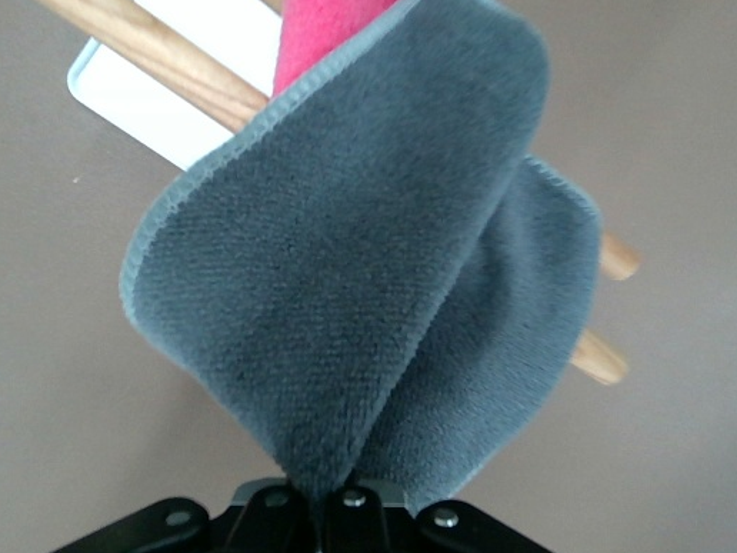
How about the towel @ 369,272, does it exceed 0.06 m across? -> Yes.
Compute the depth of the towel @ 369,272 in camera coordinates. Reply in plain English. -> That's 0.136 m.
